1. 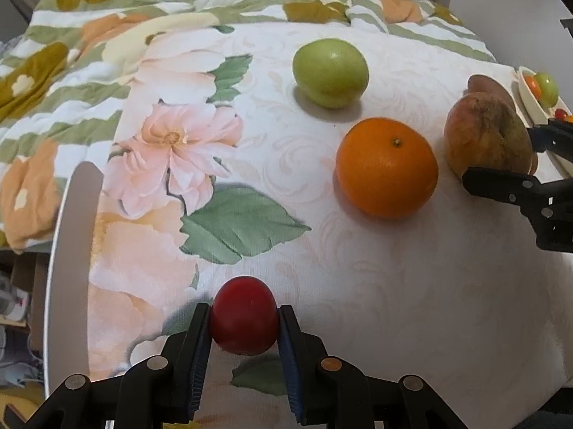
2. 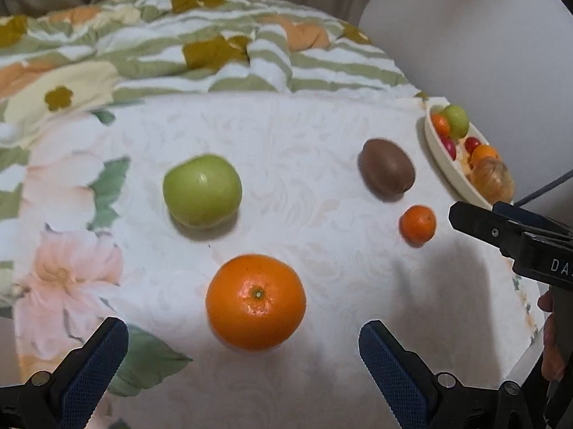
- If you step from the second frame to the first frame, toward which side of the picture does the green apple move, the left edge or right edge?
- right edge
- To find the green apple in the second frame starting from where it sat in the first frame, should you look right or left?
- left
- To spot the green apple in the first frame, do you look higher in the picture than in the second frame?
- yes
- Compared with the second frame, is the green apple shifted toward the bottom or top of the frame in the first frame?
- top
